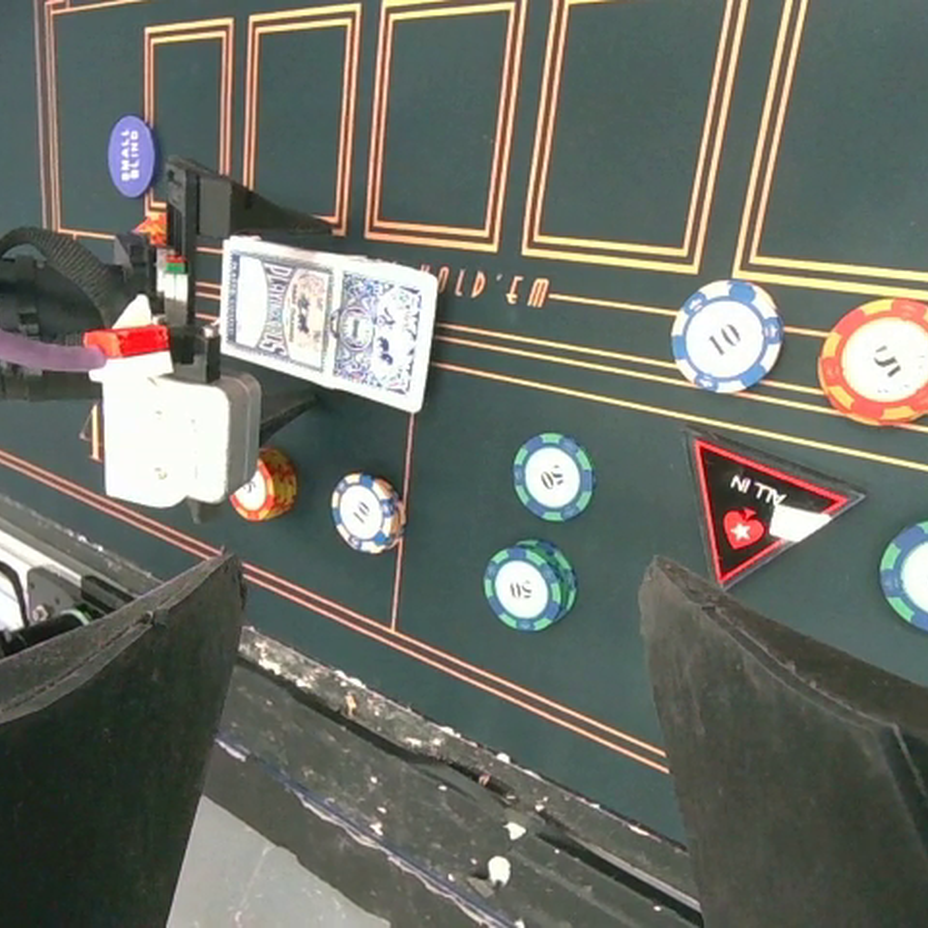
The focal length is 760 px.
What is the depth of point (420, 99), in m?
0.35
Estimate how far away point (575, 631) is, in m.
0.35
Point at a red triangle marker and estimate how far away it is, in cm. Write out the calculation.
Position in the image: (764, 503)
Edges: (726, 439), (793, 543)
Apparent size = √((793 - 726)² + (543 - 439)²) = 124 px
Physical size ≈ 4.6 cm
Depth = focal length × physical size / apparent size = 760 × 4.6 / 124 = 28.2 cm
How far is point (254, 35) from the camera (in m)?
0.40
